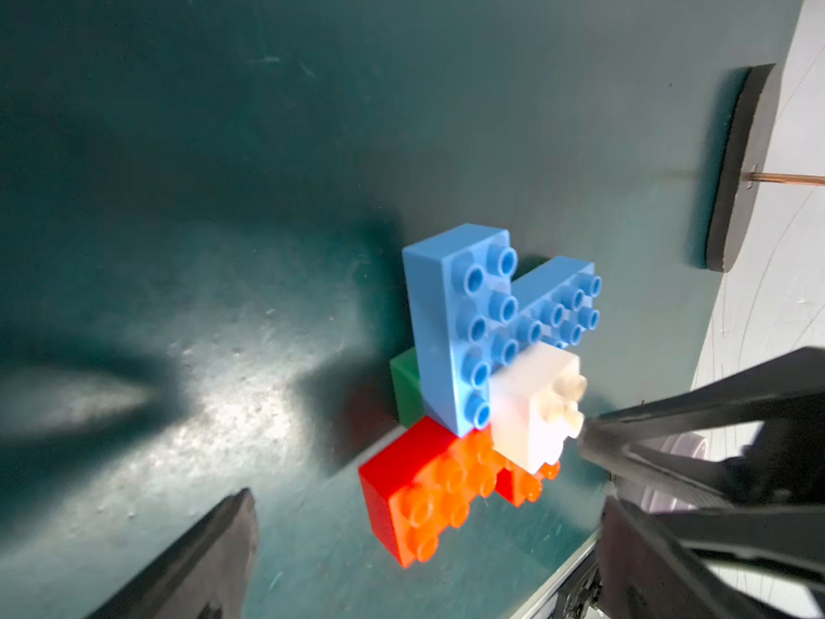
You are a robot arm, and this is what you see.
### In the wrist view, how should the gripper be shifted to sit in line with the blue brick at (459, 266)? Give it in mm.
8 right, then 49 up

### What is the depth gap between the gripper fingertips and the green building block at (402, 366), along the approach direction only? Give it in mm. Leave out the unit.
61

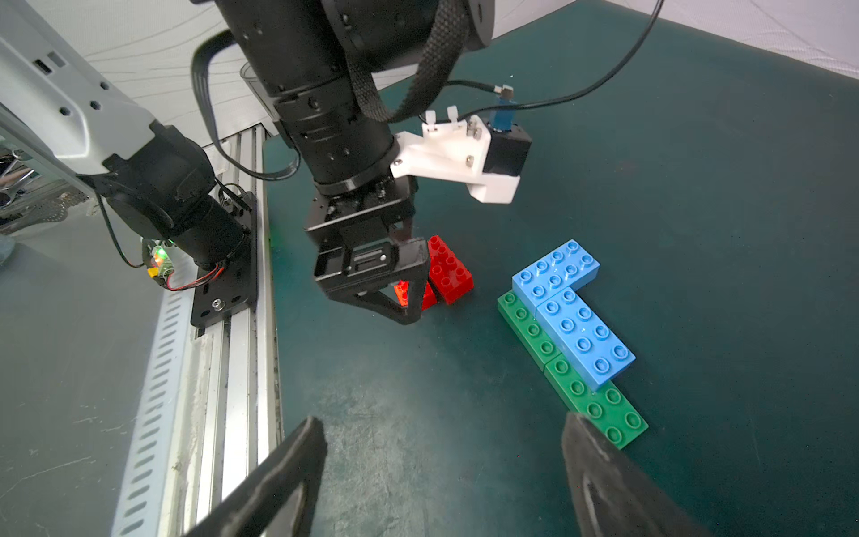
### What is the depth gap between the gripper fingertips and the green building block at (520, 319), along the approach direction only? Give it in mm. Leave out the unit.
150

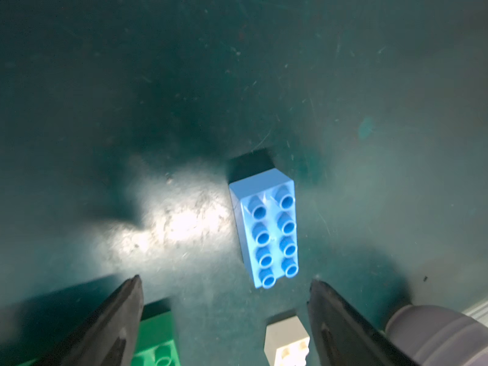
### What is the depth gap between the gripper fingertips and the blue brick at (263, 195), along the approach direction only? Give it in mm. Leave out the unit.
29

